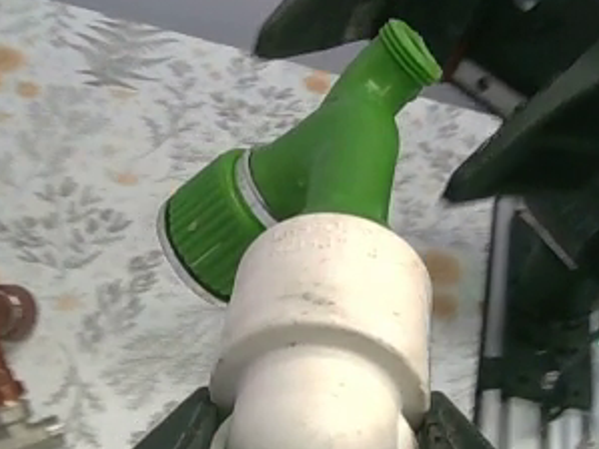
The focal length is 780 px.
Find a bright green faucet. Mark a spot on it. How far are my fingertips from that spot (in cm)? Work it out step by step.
Where the fingertips would meet: at (315, 402), depth ~ 14.9 cm
Bright green faucet: at (333, 163), depth ~ 16.6 cm
Ahead = object depth - fingertip depth = 16.6 - 14.9 = 1.7 cm
Right of the fingertips ~ 0.3 cm
Down from the fingertips ~ -4.9 cm
Distance = sqrt(ahead**2 + right**2 + down**2) = sqrt(1.7**2 + 0.3**2 + (-4.9)**2) = 5.2 cm
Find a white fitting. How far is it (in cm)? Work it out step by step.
Location: (319, 375)
Edges: (222, 425), (416, 437)
Apparent span = sqrt((416 - 222)**2 + (437 - 425)**2) = 194 px
Actual span ~ 3.0 cm
Distance from the camera = focal length * actual span / apparent span = 780 * 3.0 / 194 = 12.1 cm
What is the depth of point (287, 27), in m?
0.287
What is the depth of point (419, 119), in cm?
77.3
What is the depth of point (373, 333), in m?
0.119
